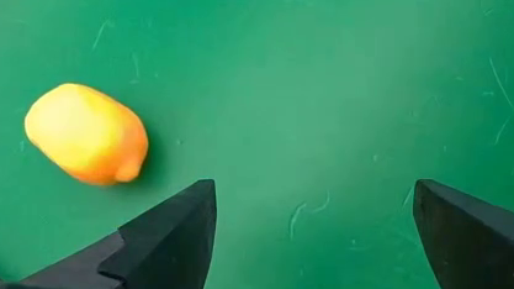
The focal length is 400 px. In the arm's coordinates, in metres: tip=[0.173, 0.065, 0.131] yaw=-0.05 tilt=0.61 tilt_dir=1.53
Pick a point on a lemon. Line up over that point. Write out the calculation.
Lemon: pixel (86, 134)
Spot straight below the gripper: (298, 226)
Error right in the picture: about -0.115 m
Error up in the picture: about 0.047 m
Picture right, in the arm's axes = (cos(yaw), sin(yaw)) = (cos(-0.05), sin(-0.05)) = (0.999, -0.050)
Picture up, in the arm's axes = (-sin(yaw), cos(yaw)) = (0.050, 0.999)
Move = error right * picture right + error up * picture up = -0.115 * (0.999, -0.050) + 0.047 * (0.050, 0.999) = (-0.113, 0.053) m
New position = tip + move = (0.173, 0.065) + (-0.113, 0.053) = (0.060, 0.118) m
Distance to move = sqrt((-0.113)^2 + 0.053^2) = 0.125 m
Lined up to begin with (within 0.02 m)? 0.125 >= 0.02, so no
